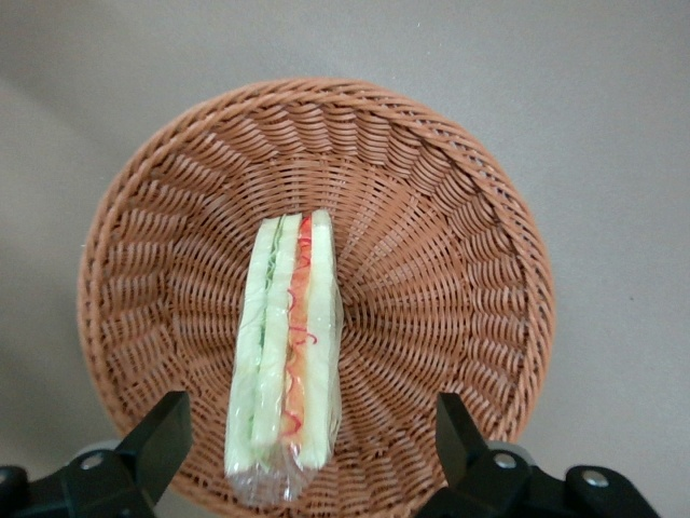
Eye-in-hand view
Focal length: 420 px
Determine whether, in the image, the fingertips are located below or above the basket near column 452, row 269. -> Below.
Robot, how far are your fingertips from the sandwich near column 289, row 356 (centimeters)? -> 5.2cm.
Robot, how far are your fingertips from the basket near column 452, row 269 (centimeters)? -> 15.9cm.
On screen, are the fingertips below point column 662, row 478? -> No.
